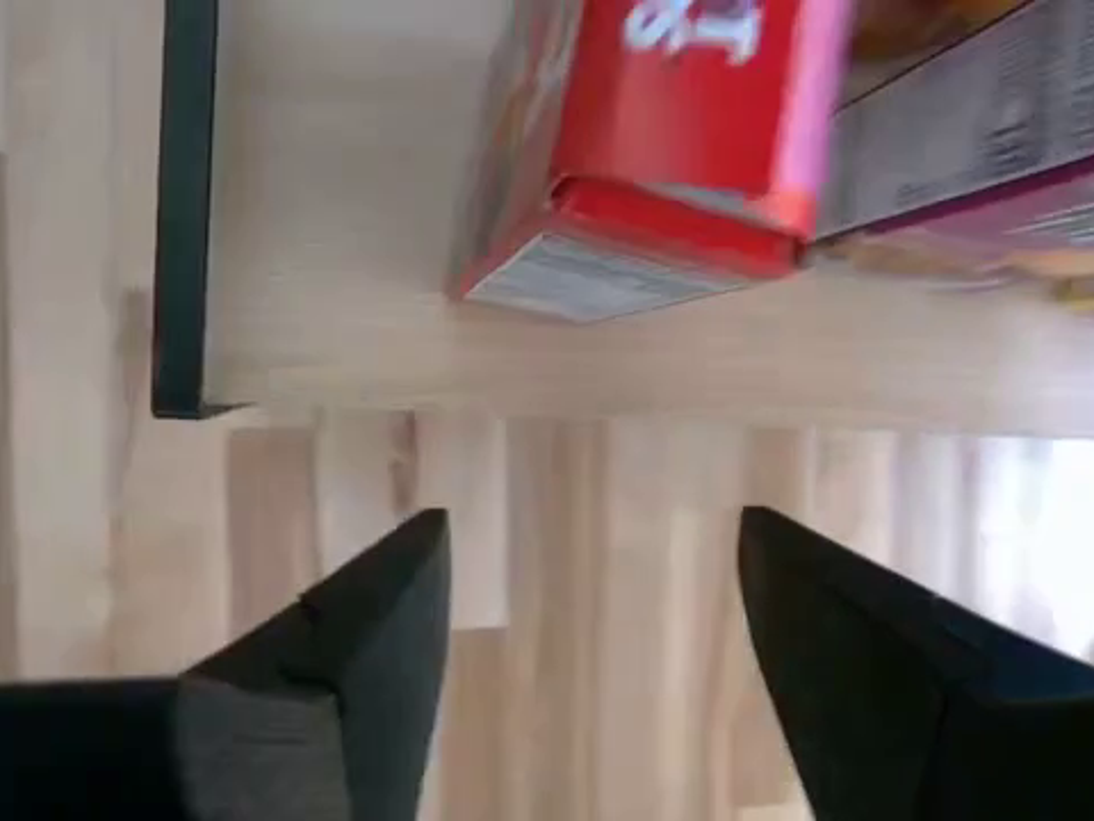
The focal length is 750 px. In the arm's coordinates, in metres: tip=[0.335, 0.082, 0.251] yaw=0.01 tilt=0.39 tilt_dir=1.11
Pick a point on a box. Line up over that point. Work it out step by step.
Box: pixel (714, 69)
Where the gripper would land: (459, 443)
Error right in the picture ≈ 0.011 m
Error up in the picture ≈ 0.064 m
Picture right, in the arm's axes = (cos(yaw), sin(yaw)) = (cos(0.01), sin(0.01)) = (1.000, 0.010)
Picture up, in the arm's axes = (-sin(yaw), cos(yaw)) = (-0.010, 1.000)
Move = error right · picture right + error up · picture up = 0.011 · (1.000, 0.010) + 0.064 · (-0.010, 1.000) = (0.010, 0.064) m
Goal = tip + move = (0.335, 0.082) + (0.010, 0.064) = (0.345, 0.146) m
Distance to move = √(0.010² + 0.064²) = 0.065 m
Lined up already (within 0.02 m)? 0.065 ≥ 0.02, so no
